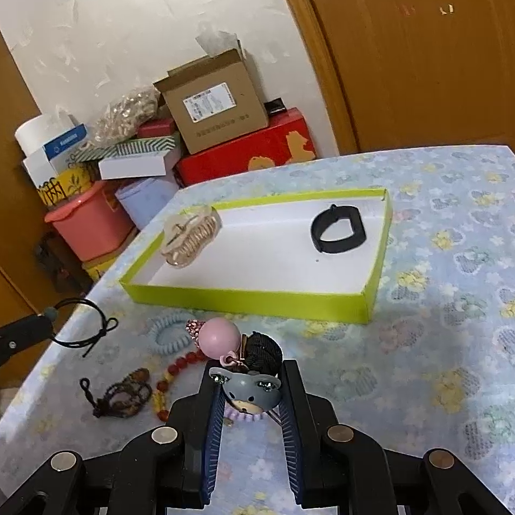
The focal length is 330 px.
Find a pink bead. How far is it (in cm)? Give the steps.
Location: (218, 335)
Edge pixels: (198, 346), (238, 329)
Size in pixels = √((238 − 198)² + (346 − 329)²) = 43 px
Physical size ≈ 1.7 cm
Distance = focal length × physical size / size in pixels = 330 × 1.7 / 43 = 13.0 cm
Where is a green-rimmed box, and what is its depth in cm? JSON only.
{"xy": [264, 264], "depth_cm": 34.2}
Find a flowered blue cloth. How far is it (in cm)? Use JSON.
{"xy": [483, 352], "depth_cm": 18.1}
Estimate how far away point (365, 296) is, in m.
0.226
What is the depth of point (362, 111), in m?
0.905
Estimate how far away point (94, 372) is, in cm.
31.7
